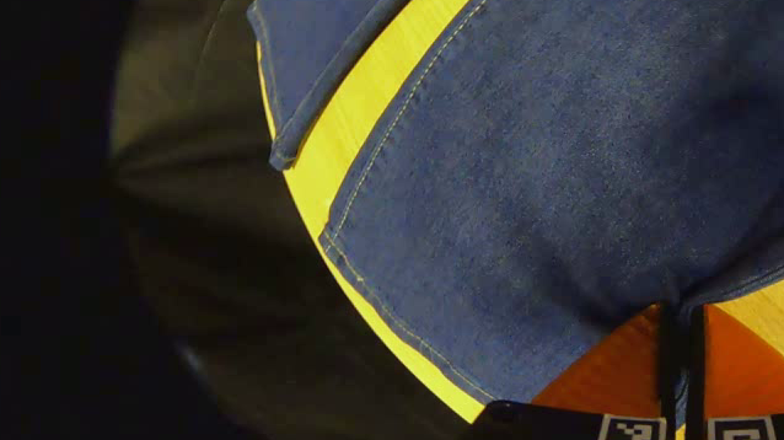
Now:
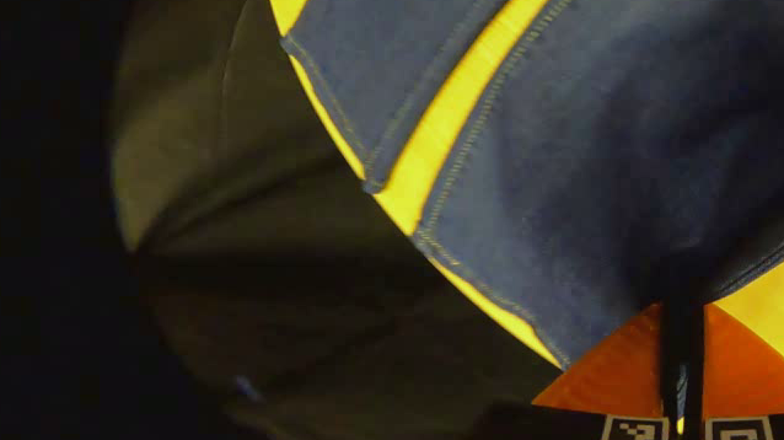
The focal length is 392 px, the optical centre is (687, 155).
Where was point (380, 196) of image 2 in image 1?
[287, 174]
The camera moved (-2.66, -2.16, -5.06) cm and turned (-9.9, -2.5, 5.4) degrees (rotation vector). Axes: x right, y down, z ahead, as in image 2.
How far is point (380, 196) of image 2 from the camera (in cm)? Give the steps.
In image 1: (287, 174)
Lens distortion: too large to triangulate
Depth ≈ 20.4 cm
